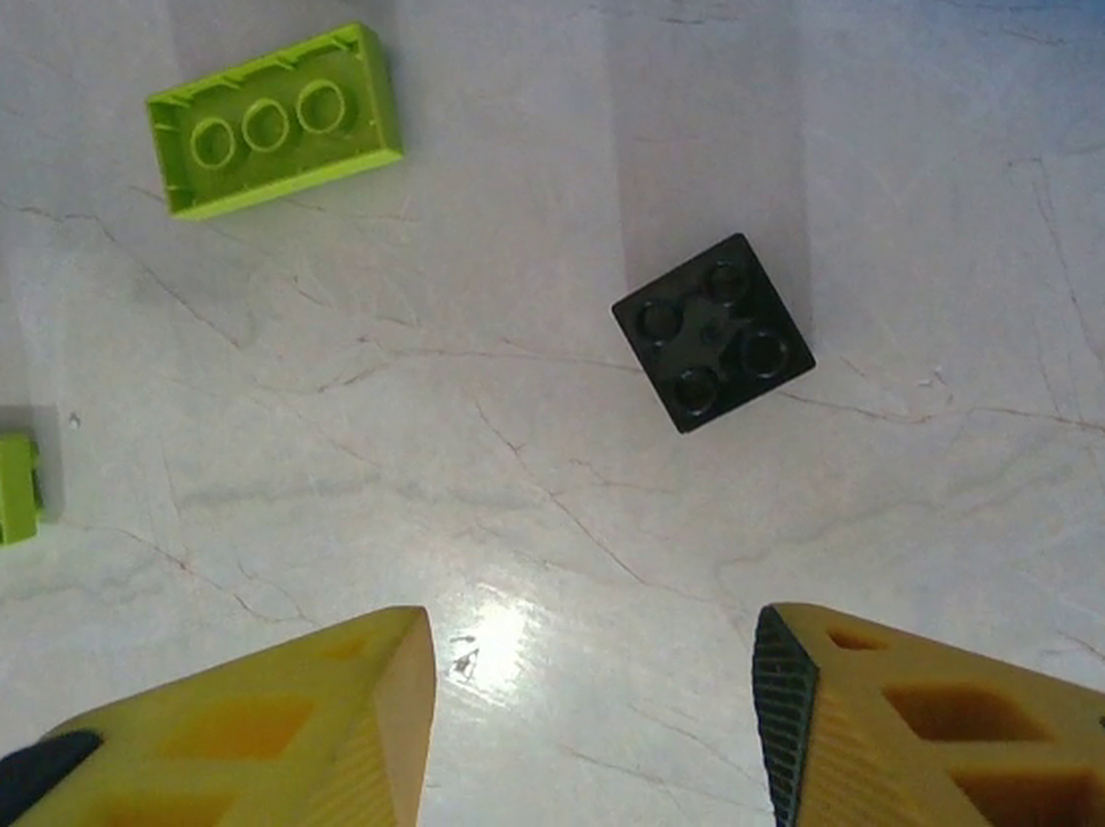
The true width of the lime-green lego located at (296, 119) is 1.3 inches.
The width across the small black cube-like plastic brick located at (713, 333) works out to 1.2 inches.
The small black cube-like plastic brick located at (713, 333) has a depth from the camera of 6.2 inches.
In camera coordinates, the lime-green lego located at (296, 119) has a depth of 7.5 inches.
Taking depth into account, the lime-green lego located at (296, 119) and the small black cube-like plastic brick located at (713, 333) are 4.6 inches apart.
